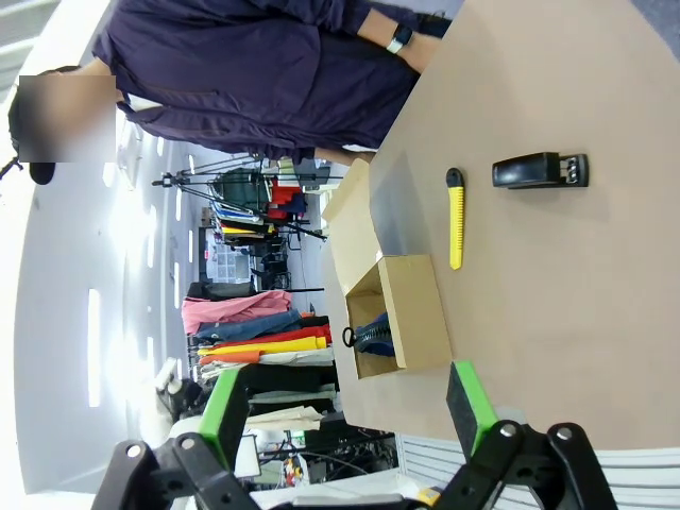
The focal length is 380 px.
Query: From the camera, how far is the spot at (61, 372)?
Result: Close to 231.7 centimetres.
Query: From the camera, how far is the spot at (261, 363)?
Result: Close to 208.9 centimetres.
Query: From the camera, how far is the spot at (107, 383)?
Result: Close to 326.8 centimetres.
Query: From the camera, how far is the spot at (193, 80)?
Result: Close to 62.5 centimetres.
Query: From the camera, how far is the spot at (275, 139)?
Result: Close to 80.2 centimetres.
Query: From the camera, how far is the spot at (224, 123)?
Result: Close to 73.8 centimetres.
